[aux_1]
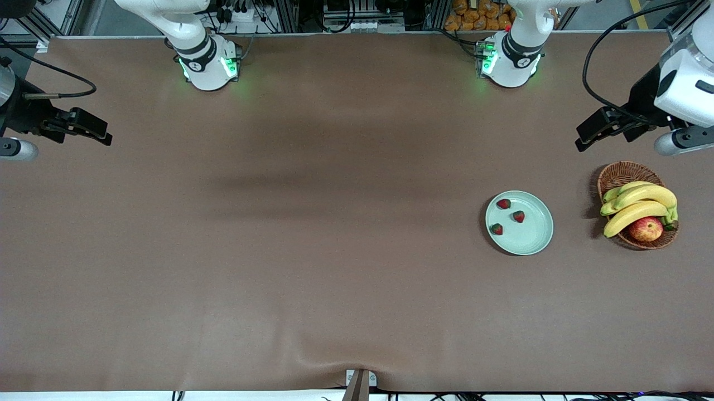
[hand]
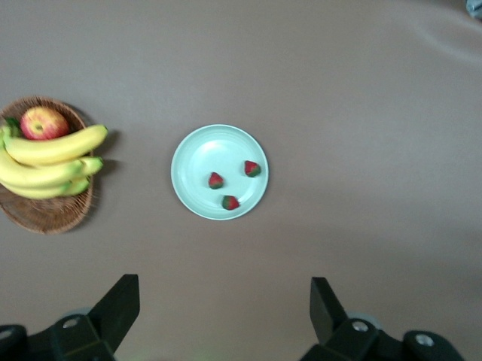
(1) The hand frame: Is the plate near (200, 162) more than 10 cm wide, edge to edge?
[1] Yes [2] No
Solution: [1] Yes
